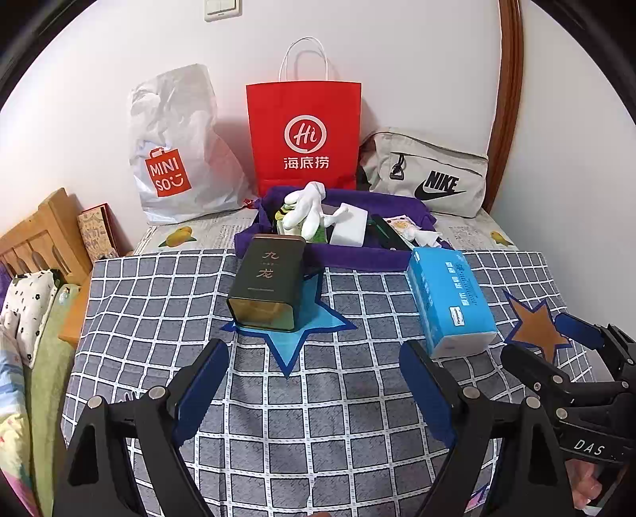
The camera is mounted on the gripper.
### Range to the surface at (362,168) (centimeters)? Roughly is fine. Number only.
55

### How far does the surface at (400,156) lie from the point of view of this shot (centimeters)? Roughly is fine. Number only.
48

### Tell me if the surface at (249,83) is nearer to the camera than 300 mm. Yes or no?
No.

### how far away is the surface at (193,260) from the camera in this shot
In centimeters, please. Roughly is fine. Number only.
37

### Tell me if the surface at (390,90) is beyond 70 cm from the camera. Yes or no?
No.

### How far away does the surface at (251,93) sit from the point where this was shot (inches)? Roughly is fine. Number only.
14

